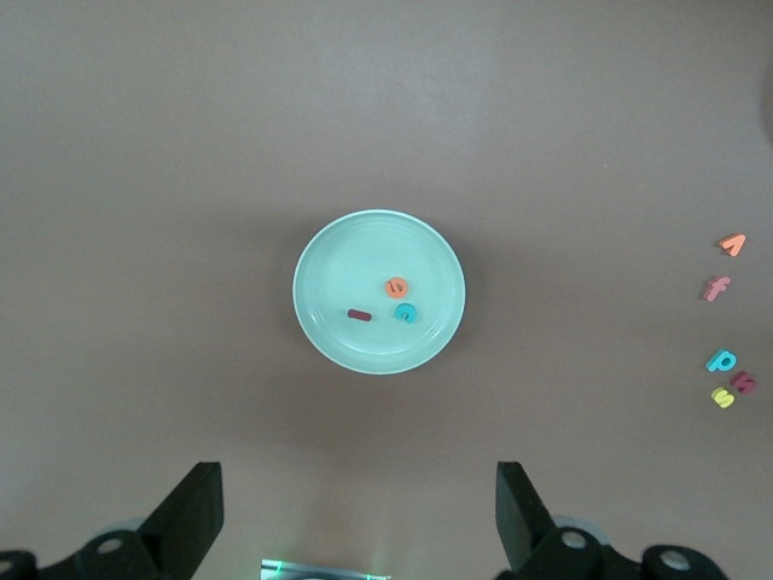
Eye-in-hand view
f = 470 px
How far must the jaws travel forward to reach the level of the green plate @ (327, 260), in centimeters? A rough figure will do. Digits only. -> 39
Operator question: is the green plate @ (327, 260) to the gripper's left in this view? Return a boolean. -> true
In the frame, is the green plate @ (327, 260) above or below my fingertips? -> above
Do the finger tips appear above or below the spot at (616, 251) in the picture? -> below
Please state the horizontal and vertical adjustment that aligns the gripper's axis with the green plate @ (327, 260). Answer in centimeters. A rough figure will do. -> left 6, up 7
